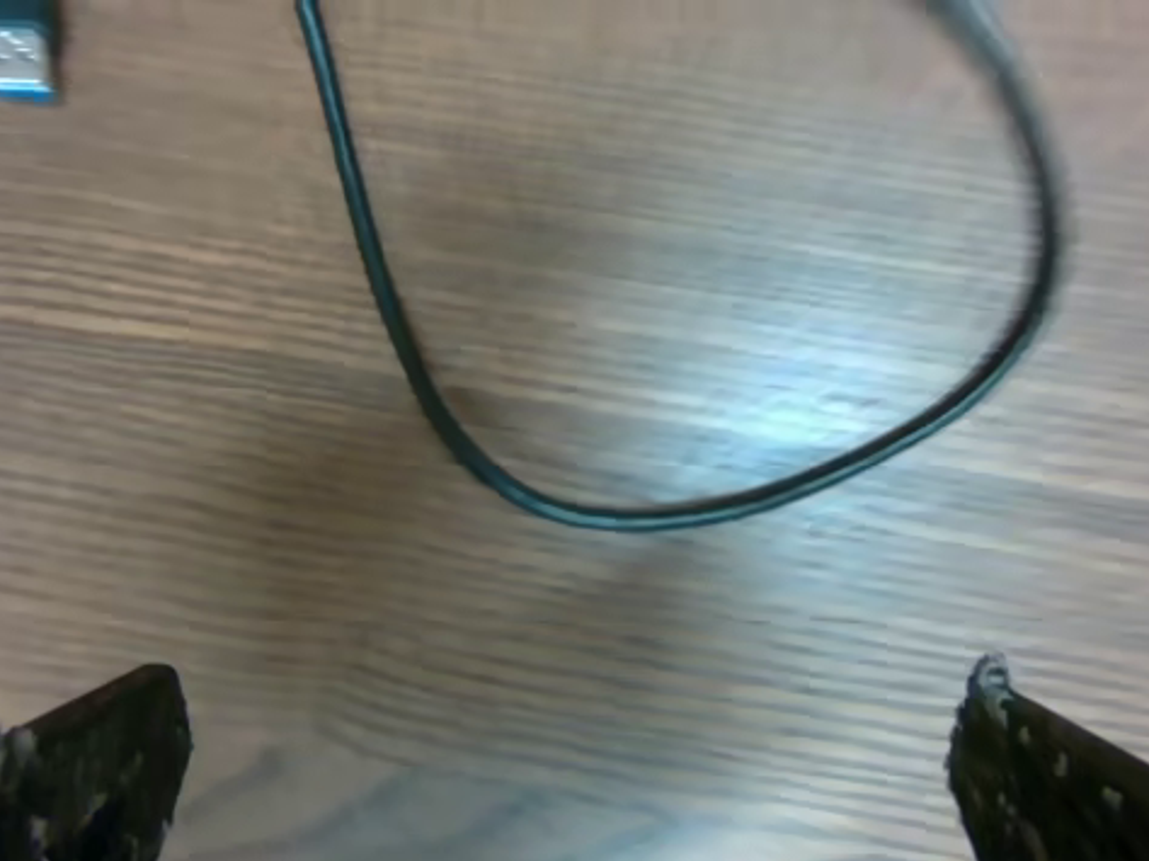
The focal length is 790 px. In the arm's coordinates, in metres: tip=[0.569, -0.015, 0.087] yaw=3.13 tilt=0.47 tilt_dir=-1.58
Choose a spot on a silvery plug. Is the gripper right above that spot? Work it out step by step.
Silvery plug: at (18, 49)
Going straight down, the gripper lands at: (575, 587)
Offset right in the image ≈ -0.127 m
Offset up in the image ≈ 0.122 m
Image right, in the arm's axes = (cos(yaw), sin(yaw)) = (cos(3.13), sin(3.13)) = (-1.000, 0.012)
Image up, in the arm's axes = (-sin(yaw), cos(yaw)) = (-0.012, -1.000)
Move = offset right × image right + offset up × image up = -0.127 × (-1.000, 0.012) + 0.122 × (-0.012, -1.000) = (0.126, -0.124) m
Goal = tip + move = (0.569, -0.015) + (0.126, -0.124) = (0.695, -0.139) m
Distance to move = √(0.126² + (-0.124)²) = 0.177 m
Lined up (within 0.02 m)? 0.177 ≥ 0.02, so no
